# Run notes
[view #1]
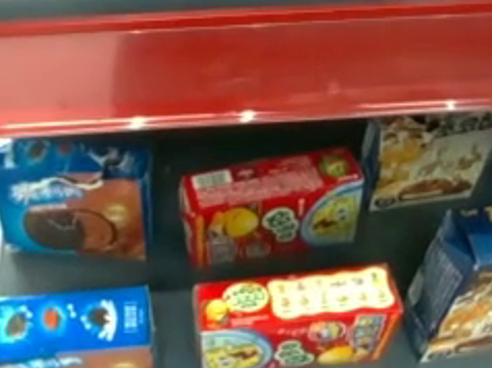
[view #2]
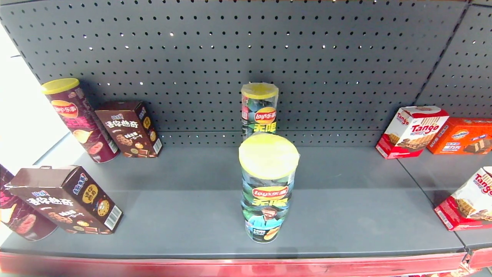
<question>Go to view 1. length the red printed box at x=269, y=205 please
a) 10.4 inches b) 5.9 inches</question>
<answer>b</answer>
